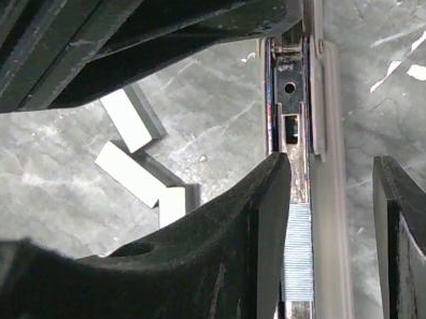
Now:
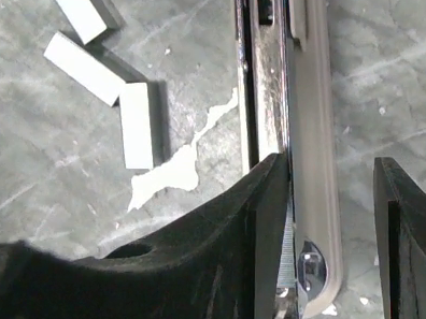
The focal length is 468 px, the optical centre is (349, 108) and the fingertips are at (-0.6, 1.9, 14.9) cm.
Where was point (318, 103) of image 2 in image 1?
[335, 207]
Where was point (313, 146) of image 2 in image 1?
[330, 243]
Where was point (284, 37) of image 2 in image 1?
[307, 154]
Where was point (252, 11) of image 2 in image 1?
[280, 131]
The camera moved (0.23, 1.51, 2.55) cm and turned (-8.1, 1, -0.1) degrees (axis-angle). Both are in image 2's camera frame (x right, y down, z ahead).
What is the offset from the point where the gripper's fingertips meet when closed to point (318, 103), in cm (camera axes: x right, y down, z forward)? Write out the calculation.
Match in image 1: (335, 207)
Lens distortion: small
Corrected for the turn = (335, 207) rotated by (8.1, -1, 0.1) degrees = (327, 139)
Shift in y = 139 - 103 = 36 px
Pixels from centre = 139 - 108 = 31 px
Depth = (focal length × move down - pixels from centre × move ahead) / shift = (468 × 1.51 - 31 × 2.55) / 36 = (706.68 - 79.05) / 36 = 627.63 / 36 = 17.4 cm
Right of the camera = (x - centre x) × depth / focal length = (318 - 349) × 17.4 / 468 = -1.2 cm
Down from the camera = (y - centre y) × depth / focal length = (103 - 108) × 17.4 / 468 = -0.2 cm
From the fingertips = (right, down, depth) - fingertips = (-1.2, -0.2, 17.4) - (-0.6, 1.9, 14.9) = (-0.6, -2.1, 2.5) cm
Would closing now pinch that exact spot? no
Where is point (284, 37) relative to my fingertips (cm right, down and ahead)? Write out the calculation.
Match in image 1: (307, 154)
Lens distortion: small
Corrected for the turn = (307, 154) rotated by (8.1, -1, 0.1) degrees = (299, 88)
Shift in y = 88 - 37 = 51 px
Pixels from centre = 88 - 108 = -20 px
Depth = (focal length × move down - pixels from centre × move ahead) / shift = (468 × 1.51 - (-20) × 2.55) / 51 = (706.68 - (-51)) / 51 = 757.68 / 51 = 14.9 cm
Right of the camera = (x - centre x) × depth / focal length = (284 - 349) × 14.9 / 468 = -2.1 cm
Down from the camera = (y - centre y) × depth / focal length = (37 - 108) × 14.9 / 468 = -2.3 cm
From the fingertips = (right, down, depth) - fingertips = (-2.1, -2.3, 14.9) - (-0.6, 1.9, 14.9) = (-1.5, -4.2, 0.0) cm
Would closing now pinch that exact spot? no
